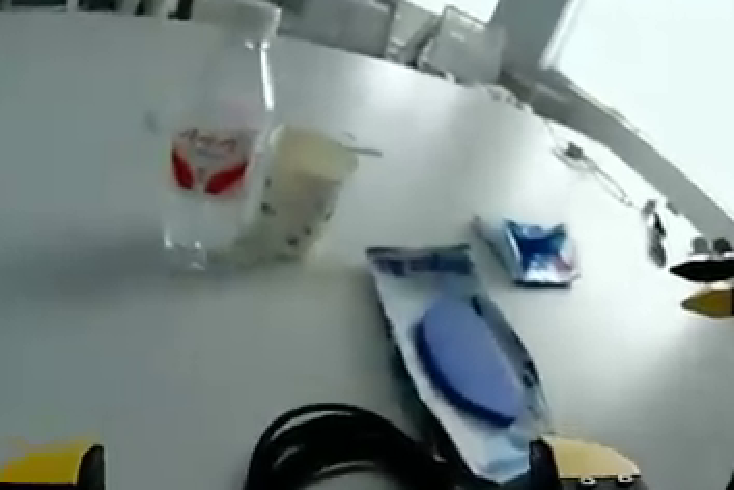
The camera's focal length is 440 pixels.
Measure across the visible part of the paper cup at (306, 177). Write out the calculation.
True size ≈ 9.9 cm
Endpoints: (280, 257), (321, 135)
Apparent size = √((321 − 280)² + (257 − 135)²) = 129 px
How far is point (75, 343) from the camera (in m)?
0.222
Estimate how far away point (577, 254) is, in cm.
52.4
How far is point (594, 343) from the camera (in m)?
0.381
